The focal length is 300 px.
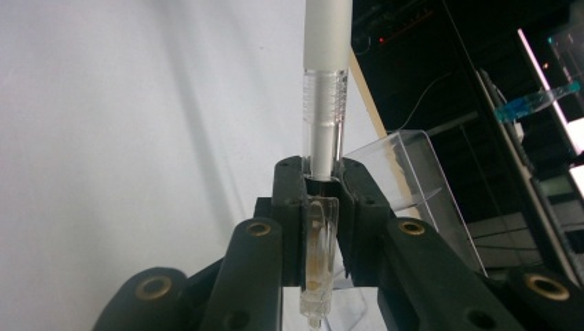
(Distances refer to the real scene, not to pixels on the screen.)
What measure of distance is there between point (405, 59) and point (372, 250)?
195.2 centimetres

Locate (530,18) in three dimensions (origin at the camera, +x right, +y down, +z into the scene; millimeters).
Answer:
(1171, -716, 1454)

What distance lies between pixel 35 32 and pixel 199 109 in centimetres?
8.9

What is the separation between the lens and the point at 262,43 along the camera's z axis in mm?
289

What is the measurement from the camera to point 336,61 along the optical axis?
3.28 inches

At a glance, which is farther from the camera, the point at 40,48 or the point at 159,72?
the point at 159,72

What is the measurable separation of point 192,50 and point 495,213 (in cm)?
173.5

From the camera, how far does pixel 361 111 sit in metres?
0.402

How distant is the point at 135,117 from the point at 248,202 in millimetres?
87

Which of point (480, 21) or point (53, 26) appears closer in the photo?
point (53, 26)

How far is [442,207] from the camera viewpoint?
0.709 ft

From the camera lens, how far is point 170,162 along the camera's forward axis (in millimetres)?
174

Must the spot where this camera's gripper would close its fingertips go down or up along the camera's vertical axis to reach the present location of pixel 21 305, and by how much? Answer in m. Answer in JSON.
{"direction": "down", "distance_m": 0.045}

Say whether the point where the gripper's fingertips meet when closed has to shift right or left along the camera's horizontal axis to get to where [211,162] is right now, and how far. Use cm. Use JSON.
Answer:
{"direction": "left", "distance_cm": 6.1}

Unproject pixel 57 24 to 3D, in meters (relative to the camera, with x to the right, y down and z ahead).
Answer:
(-0.122, -0.073, 0.155)

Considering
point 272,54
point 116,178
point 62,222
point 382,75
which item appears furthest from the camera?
point 382,75

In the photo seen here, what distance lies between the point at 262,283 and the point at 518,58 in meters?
1.933

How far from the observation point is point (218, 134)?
208mm

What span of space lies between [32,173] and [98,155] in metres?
0.027

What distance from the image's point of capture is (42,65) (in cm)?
14.3

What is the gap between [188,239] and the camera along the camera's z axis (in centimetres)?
16.5

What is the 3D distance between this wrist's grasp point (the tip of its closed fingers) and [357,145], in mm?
256

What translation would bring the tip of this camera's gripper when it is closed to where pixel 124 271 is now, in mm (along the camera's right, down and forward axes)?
(-86, 42, 25)

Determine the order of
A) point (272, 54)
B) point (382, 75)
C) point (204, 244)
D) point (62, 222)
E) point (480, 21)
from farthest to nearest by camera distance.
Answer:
1. point (382, 75)
2. point (480, 21)
3. point (272, 54)
4. point (204, 244)
5. point (62, 222)

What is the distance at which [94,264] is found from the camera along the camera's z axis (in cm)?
13.0

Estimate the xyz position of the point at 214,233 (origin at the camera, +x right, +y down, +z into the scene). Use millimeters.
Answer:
(-46, 41, 178)
